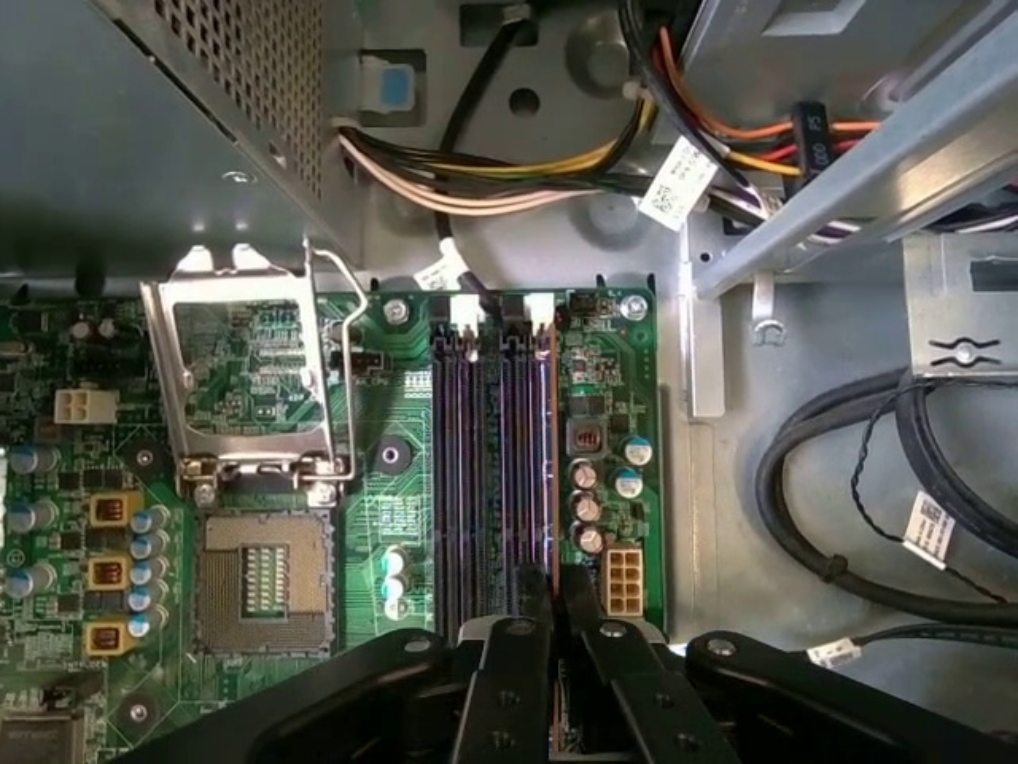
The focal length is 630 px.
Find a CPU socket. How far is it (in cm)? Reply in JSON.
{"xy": [261, 580], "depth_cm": 18.5}
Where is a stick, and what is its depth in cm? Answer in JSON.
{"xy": [554, 462], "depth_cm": 17.7}
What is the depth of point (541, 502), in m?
0.179
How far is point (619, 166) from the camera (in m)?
0.196
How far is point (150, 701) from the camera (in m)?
0.184
